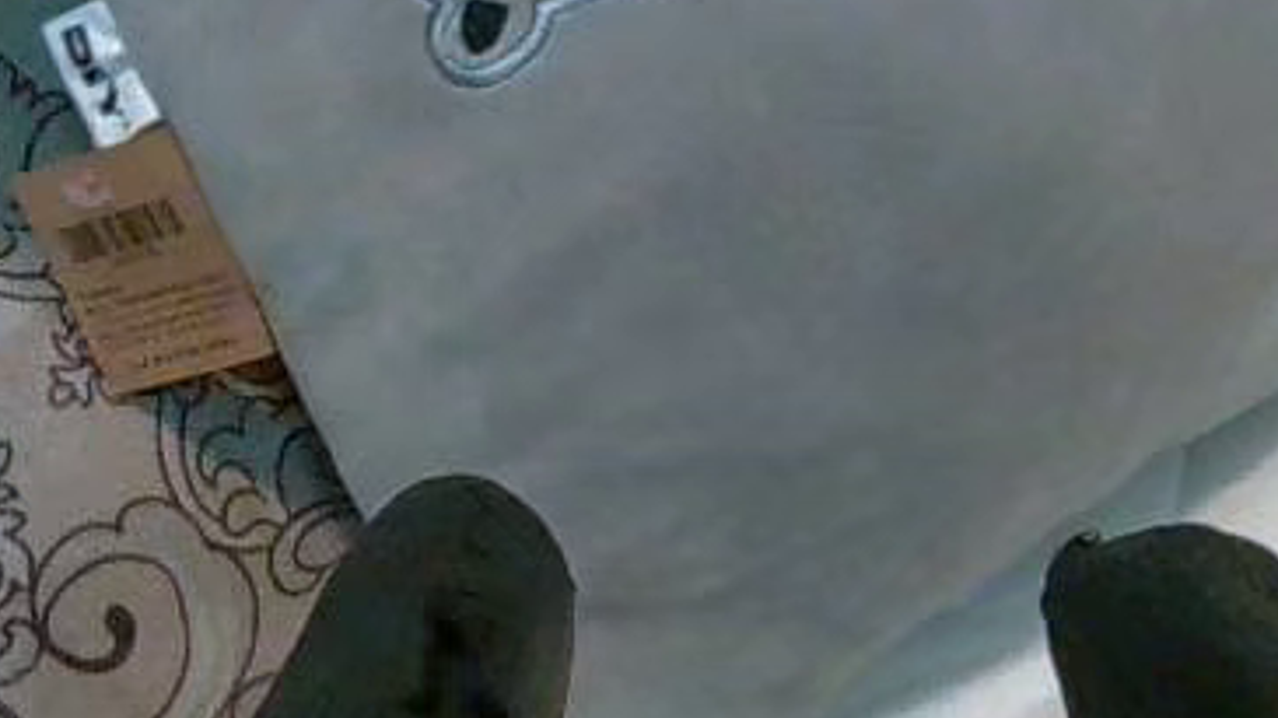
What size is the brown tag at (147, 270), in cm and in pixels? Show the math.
Actual size ~ 5.1 cm
Endpoints: (92, 151), (199, 380)
Size in the image = sqrt((199 - 92)**2 + (380 - 151)**2) = 253 px
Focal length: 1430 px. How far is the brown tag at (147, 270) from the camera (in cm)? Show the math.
Depth = focal length * actual size / size in the image = 1430 * 5.1 / 253 = 28.8 cm
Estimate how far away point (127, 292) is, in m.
0.296
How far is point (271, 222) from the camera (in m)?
0.270
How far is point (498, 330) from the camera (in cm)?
26.0
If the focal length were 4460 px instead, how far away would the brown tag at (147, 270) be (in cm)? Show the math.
Depth = focal length * actual size / size in the image = 4460 * 5.1 / 253 = 89.9 cm
